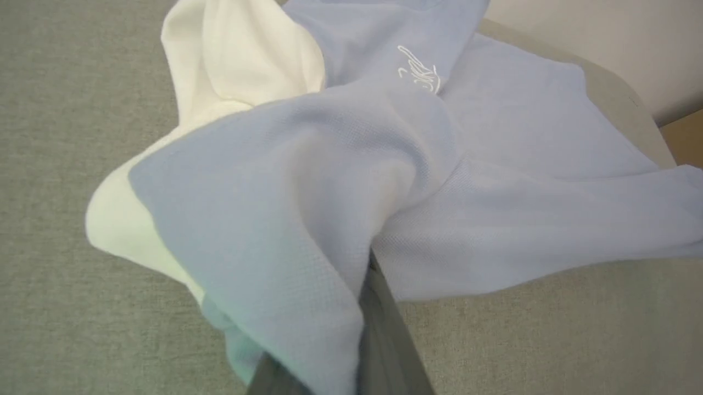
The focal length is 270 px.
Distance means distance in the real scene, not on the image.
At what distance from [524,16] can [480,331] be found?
603 millimetres

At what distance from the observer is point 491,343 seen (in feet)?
0.60

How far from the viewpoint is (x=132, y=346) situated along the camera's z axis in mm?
122

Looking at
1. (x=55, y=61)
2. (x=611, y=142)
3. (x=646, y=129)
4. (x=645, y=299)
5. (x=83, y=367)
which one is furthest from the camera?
(x=646, y=129)

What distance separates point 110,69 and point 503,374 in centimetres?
32.3

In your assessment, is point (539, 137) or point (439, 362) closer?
point (439, 362)

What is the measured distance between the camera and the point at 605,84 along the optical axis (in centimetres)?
39.2

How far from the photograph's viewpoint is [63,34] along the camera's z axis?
0.16 m

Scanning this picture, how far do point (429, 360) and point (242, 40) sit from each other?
221 mm

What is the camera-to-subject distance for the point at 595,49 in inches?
23.14

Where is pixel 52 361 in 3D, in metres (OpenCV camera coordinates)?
(-0.133, 0.077, 0.112)

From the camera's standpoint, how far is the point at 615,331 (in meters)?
0.22

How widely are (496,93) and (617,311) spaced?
0.23 meters

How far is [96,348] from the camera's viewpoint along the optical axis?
118 millimetres

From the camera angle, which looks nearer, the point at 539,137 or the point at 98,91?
the point at 98,91

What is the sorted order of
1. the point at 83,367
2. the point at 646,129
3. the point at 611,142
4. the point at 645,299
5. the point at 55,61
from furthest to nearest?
the point at 646,129 → the point at 611,142 → the point at 645,299 → the point at 55,61 → the point at 83,367

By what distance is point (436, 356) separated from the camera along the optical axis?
0.17 metres

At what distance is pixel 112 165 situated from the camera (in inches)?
5.53

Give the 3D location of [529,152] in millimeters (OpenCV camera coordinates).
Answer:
(172, -36, 256)

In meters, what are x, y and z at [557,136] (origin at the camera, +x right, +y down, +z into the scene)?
(0.217, -0.057, 0.275)

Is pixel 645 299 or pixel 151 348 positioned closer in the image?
pixel 151 348

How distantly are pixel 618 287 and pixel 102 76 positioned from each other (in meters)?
0.43

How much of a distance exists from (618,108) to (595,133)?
0.465ft
